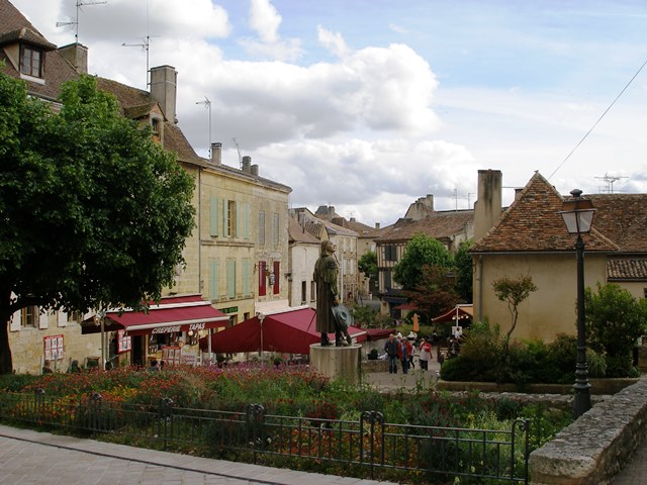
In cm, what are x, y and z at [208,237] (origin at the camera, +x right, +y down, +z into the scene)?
(-494, -20, 3145)

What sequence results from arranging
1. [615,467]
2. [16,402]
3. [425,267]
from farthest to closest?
1. [425,267]
2. [16,402]
3. [615,467]

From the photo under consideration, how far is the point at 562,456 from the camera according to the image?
270 inches

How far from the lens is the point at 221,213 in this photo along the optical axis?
3275 cm

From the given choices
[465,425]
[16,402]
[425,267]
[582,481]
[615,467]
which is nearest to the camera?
[582,481]

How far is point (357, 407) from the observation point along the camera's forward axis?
10.9 m

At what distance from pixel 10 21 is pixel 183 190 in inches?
392

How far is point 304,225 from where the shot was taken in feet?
220

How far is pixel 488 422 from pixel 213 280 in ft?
75.5

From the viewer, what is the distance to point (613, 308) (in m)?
18.1

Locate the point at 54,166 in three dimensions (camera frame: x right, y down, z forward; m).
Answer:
(-5.41, -1.53, 14.66)

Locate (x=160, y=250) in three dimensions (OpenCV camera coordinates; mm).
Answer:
(-3862, 179, 17266)

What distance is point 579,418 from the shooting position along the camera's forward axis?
362 inches

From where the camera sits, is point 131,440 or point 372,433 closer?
point 372,433

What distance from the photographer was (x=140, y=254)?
56.3ft

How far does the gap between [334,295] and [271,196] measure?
83.3ft

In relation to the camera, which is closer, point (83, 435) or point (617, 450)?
point (617, 450)

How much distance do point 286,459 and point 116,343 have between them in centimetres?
1721

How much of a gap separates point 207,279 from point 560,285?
14906 mm

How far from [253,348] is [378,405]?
9148 mm

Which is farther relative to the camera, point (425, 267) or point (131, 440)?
point (425, 267)

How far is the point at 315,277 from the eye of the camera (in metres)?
15.4

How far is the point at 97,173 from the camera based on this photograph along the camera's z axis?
1594cm
